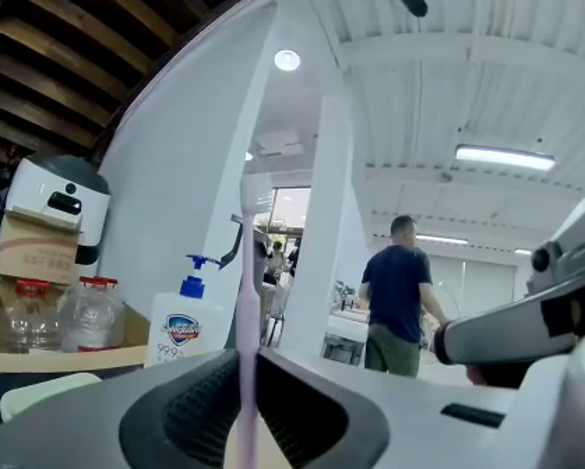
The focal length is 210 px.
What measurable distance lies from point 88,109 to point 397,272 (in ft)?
8.441

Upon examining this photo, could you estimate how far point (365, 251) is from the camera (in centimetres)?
569.4

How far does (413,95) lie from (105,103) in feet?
8.991

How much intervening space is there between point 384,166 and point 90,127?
3.581m

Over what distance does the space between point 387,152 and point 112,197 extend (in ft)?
10.223

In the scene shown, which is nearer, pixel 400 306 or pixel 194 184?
pixel 194 184

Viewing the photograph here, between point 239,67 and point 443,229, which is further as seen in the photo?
point 443,229

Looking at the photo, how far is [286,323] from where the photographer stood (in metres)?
1.300

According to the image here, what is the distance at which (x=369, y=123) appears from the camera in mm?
2340

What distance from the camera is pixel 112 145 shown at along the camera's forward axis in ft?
4.773

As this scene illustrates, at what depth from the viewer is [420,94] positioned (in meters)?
1.775

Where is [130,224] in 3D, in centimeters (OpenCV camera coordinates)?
(-82.6, -7.0, 88.8)

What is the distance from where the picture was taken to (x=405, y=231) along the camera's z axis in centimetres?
149.8

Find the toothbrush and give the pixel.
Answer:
(246, 291)

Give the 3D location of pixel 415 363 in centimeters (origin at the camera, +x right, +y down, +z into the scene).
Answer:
(86.4, 83.6, 121.9)

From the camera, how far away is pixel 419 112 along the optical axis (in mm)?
1990

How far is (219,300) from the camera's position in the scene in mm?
1041

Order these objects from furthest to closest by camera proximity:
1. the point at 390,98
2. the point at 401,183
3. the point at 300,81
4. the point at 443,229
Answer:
the point at 443,229 → the point at 401,183 → the point at 300,81 → the point at 390,98
